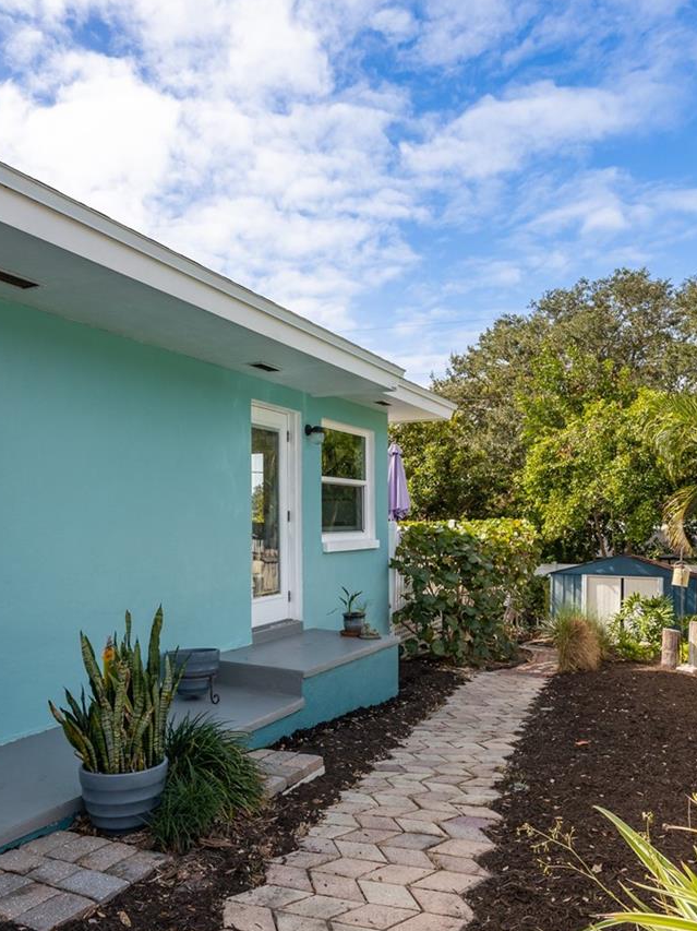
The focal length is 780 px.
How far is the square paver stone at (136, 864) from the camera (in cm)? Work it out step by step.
Opposite edges: (106, 869), (167, 856)
True span ≈ 24.9 cm
Apparent span = √((167 − 106)² + (869 − 856)²) = 62 px
Depth = focal length × true span / apparent span = 780 × 24.9 / 62 = 313.3 cm
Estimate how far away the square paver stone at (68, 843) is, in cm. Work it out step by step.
Opposite edges: (28, 847), (108, 842)
True span ≈ 34.1 cm
Apparent span = √((108 − 28)² + (847 − 842)²) = 80 px
Depth = focal length × true span / apparent span = 780 × 34.1 / 80 = 332.5 cm
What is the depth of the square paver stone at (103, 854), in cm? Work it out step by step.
Opposite edges: (75, 860), (139, 851)
True span ≈ 26.7 cm
Apparent span = √((139 − 75)² + (860 − 851)²) = 65 px
Depth = focal length × true span / apparent span = 780 × 26.7 / 65 = 320.4 cm
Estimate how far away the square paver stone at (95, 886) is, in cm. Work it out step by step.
Opposite edges: (59, 883), (130, 883)
True span ≈ 26.6 cm
Apparent span = 130 − 59 = 71 px
Depth = focal length × true span / apparent span = 780 × 26.6 / 71 = 292.2 cm
